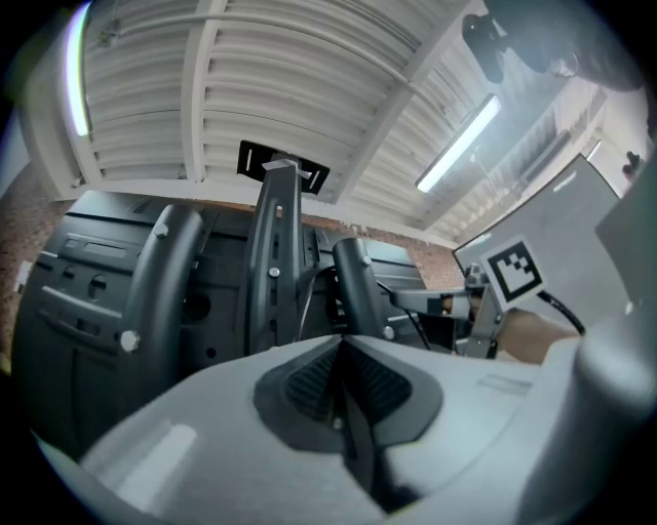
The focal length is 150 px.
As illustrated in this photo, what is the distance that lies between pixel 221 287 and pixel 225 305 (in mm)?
19

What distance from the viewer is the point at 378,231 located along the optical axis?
160.8 cm

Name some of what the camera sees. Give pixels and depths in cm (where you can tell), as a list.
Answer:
- post (275,256): 18.1 cm
- thin black cable (306,305)

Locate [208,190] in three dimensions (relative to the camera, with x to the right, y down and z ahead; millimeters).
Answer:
(-1040, -606, 1026)

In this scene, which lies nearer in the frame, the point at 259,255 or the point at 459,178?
the point at 259,255

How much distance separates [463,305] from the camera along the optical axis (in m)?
0.138

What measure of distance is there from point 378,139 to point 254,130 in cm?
99.0

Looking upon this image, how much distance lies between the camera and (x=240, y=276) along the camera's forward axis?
0.152m

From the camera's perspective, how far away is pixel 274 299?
15.4cm

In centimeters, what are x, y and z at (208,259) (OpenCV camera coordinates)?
(-13.5, -0.2, 14.2)

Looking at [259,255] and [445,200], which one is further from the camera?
[445,200]

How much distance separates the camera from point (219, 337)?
112 millimetres

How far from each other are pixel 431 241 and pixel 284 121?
95.97 inches

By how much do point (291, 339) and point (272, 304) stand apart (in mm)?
41

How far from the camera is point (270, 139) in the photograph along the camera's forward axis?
3.372ft

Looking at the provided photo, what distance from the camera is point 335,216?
4.668ft

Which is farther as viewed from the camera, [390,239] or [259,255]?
[390,239]

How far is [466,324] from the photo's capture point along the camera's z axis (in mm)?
150
